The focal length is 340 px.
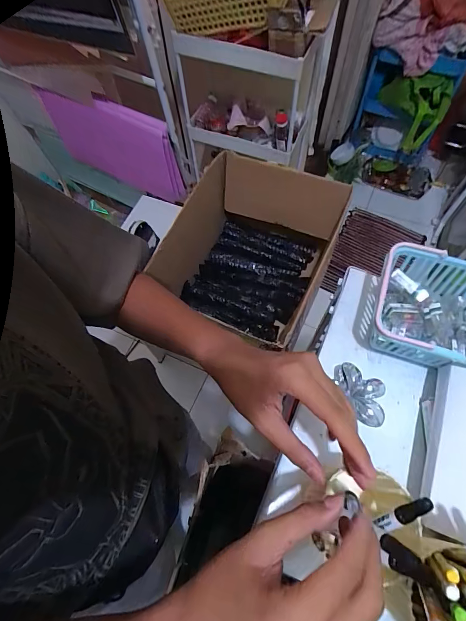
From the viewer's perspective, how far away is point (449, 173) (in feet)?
6.34

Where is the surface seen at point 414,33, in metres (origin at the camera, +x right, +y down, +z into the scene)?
(0.763, -1.165, 1.437)

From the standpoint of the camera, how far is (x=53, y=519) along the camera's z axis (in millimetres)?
370

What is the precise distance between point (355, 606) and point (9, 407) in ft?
0.93

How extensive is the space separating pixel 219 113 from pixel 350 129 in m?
1.24

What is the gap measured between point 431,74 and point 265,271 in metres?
1.35

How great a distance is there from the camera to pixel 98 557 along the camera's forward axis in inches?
16.78

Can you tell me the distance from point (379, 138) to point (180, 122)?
4.457 feet

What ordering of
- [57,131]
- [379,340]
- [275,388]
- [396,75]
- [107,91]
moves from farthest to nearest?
[396,75]
[57,131]
[107,91]
[379,340]
[275,388]

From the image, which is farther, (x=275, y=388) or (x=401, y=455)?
(x=401, y=455)

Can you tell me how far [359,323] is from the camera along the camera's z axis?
18.26 inches

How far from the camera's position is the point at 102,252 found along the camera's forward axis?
0.43 metres

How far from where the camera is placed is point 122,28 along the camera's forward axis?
751mm

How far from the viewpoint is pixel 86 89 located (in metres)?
1.04

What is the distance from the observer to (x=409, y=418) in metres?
0.41

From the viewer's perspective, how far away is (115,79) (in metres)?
0.95

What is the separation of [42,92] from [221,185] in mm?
797

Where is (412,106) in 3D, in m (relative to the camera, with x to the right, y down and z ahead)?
(0.860, -0.974, 1.636)

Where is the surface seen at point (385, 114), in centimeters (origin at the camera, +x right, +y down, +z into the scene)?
(78.6, -101.1, 176.8)

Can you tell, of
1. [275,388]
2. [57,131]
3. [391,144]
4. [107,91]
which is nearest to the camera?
[275,388]

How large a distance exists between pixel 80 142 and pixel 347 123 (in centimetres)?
143.0

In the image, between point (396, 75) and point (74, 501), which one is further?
point (396, 75)

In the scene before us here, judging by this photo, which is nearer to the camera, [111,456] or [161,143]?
[111,456]
